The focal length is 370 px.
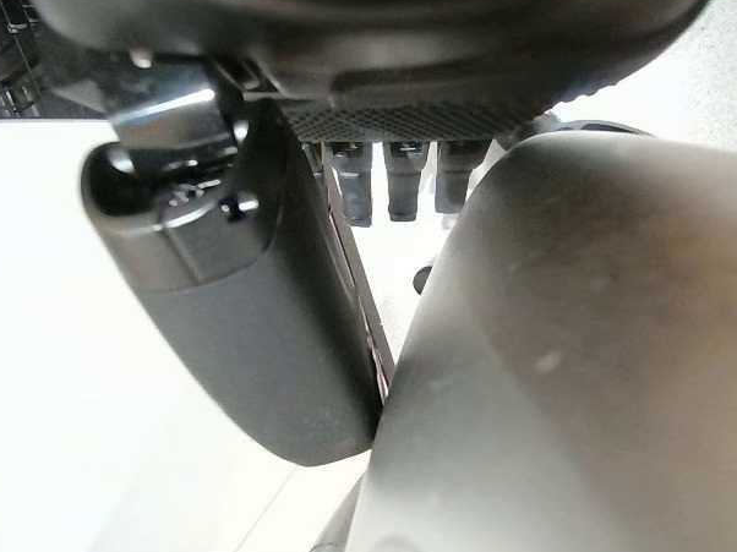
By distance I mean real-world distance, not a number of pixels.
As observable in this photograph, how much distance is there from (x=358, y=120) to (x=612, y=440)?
6.6 cm

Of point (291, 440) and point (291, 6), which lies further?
point (291, 440)

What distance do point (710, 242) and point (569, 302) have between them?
0.92 inches

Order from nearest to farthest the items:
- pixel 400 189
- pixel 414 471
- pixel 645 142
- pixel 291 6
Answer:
1. pixel 291 6
2. pixel 414 471
3. pixel 645 142
4. pixel 400 189

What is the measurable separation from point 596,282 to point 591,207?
22 millimetres

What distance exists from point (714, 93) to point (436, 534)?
0.823 meters

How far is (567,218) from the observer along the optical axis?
0.083 meters

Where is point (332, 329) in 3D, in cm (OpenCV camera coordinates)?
(-0.7, 1.0, 6.7)

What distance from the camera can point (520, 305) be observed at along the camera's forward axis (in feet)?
0.246

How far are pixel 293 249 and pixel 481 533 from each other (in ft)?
0.168

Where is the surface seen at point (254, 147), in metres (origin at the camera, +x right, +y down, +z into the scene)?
(-0.015, -0.017, 0.051)

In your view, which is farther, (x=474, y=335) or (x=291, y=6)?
(x=474, y=335)

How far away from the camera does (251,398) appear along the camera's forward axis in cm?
7.1

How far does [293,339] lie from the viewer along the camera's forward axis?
64 millimetres

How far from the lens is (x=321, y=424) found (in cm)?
7.7

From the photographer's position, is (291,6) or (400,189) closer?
(291,6)

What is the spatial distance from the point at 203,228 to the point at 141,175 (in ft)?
0.043

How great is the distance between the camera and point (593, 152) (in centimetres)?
9.6

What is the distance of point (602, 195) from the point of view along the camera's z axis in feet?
0.270

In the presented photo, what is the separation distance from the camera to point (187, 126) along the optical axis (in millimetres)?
50

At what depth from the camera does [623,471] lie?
0.158ft

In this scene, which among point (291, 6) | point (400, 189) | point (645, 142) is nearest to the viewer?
point (291, 6)

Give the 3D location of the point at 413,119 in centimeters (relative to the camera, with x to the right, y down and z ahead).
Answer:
(0.8, -2.8, 6.9)
